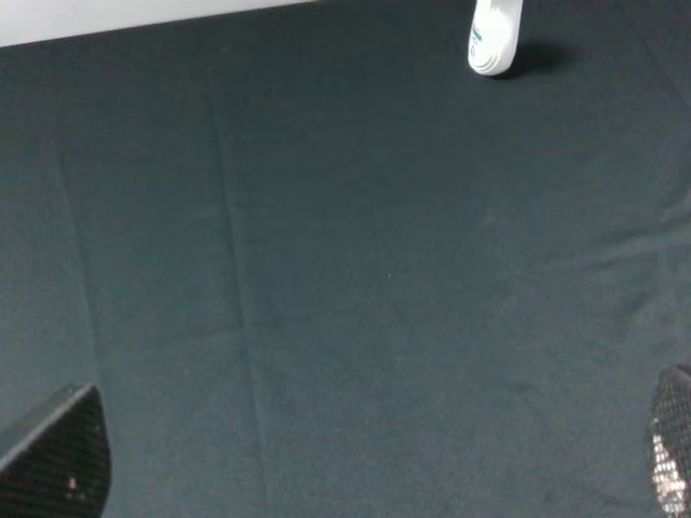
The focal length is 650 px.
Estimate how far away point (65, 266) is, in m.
0.510
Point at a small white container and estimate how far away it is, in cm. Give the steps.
Position in the image: (496, 38)
Endpoints: (470, 33), (517, 39)
Span in the image = √((517 − 470)² + (39 − 33)²) = 47 px
Physical span ≈ 4.1 cm
Depth = focal length × physical span / span in the image = 650 × 4.1 / 47 = 56.7 cm
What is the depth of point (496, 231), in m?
0.519
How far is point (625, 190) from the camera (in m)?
0.536
